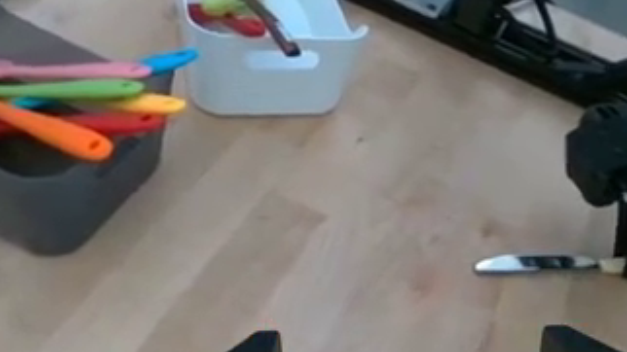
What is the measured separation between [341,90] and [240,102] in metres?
0.09

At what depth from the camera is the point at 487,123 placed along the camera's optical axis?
0.58 metres

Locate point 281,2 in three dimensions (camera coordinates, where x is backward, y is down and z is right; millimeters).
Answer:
(-638, -168, -30)

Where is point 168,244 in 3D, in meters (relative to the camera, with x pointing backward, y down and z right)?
(-0.427, 0.046, -0.097)

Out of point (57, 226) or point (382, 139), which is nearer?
point (57, 226)

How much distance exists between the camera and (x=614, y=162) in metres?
0.41

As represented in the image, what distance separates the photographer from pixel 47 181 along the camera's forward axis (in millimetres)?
344

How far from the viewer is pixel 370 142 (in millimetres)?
534

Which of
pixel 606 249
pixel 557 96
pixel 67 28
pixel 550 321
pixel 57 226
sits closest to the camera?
pixel 57 226

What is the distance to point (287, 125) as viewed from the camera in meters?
0.53

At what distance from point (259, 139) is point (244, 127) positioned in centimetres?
1.7

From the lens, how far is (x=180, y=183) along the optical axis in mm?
465

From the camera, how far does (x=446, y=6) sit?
2.190 ft

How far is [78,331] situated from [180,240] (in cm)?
9.0

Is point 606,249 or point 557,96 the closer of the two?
point 606,249

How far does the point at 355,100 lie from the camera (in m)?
0.57

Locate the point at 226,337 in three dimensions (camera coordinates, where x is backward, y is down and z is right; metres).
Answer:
(-0.384, 0.100, -0.053)

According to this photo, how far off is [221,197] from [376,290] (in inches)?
5.18

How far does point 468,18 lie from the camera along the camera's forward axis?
2.130 ft

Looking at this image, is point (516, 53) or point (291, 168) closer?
point (291, 168)

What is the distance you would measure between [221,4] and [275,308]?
0.23m

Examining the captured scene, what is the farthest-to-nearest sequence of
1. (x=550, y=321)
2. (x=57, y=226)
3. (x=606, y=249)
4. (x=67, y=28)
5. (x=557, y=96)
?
(x=557, y=96) → (x=67, y=28) → (x=606, y=249) → (x=550, y=321) → (x=57, y=226)

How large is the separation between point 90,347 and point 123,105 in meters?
0.14
